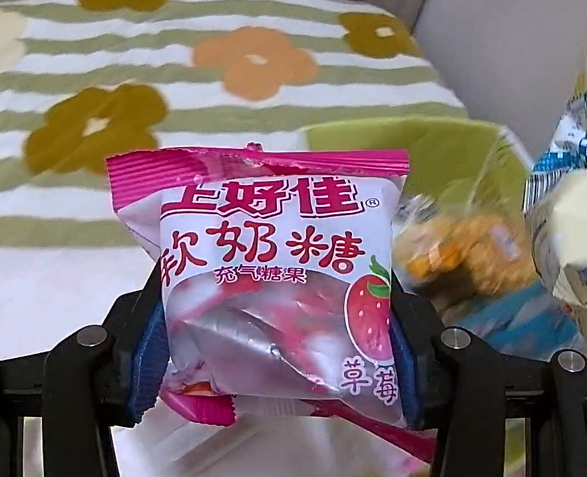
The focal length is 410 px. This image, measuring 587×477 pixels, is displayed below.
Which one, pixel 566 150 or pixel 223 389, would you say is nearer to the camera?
pixel 223 389

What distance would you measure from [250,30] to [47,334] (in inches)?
34.89

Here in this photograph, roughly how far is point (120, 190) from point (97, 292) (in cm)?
28.3

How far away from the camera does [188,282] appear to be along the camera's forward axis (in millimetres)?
97

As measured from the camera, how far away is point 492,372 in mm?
72

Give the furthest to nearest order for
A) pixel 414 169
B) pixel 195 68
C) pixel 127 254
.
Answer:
pixel 195 68 > pixel 414 169 > pixel 127 254

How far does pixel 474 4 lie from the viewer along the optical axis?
1.015 meters

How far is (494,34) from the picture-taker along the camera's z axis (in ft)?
3.184

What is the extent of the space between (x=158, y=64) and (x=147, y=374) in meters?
0.887

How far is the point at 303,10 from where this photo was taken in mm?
1044

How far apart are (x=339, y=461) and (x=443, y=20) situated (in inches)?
52.34

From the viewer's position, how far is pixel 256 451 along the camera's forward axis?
0.313 meters

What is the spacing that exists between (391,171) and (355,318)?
0.044 meters

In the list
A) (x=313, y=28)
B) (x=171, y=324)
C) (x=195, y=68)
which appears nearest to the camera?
(x=171, y=324)

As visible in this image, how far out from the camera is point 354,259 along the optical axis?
0.329ft

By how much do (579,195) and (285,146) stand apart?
66.8cm

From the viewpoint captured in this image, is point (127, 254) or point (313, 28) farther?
point (313, 28)

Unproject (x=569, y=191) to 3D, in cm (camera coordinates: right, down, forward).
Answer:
(11.9, -1.4, 14.8)

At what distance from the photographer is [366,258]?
101 millimetres

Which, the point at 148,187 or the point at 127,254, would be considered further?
the point at 127,254

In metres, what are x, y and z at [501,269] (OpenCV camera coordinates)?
(0.187, 0.036, 0.338)

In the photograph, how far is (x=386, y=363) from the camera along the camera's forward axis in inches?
3.68

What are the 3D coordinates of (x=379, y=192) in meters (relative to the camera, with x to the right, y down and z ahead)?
(0.023, -0.012, 0.108)
